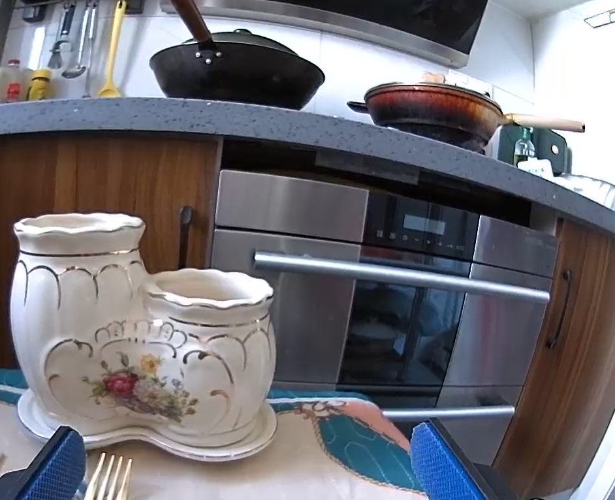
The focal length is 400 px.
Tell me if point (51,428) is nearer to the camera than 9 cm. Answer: No.
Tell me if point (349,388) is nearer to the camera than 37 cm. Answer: No.
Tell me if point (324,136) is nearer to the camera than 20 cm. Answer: No.
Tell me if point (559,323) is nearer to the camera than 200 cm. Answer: Yes.
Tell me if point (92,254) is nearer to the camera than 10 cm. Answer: No.
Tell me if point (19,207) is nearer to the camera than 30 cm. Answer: No.
